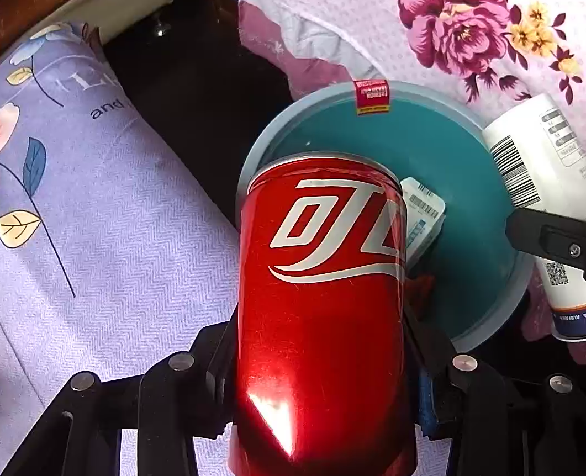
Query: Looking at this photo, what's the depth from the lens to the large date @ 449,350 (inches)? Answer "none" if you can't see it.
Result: none
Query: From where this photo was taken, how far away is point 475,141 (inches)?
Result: 10.3 inches.
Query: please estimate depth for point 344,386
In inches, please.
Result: 3.0 inches.
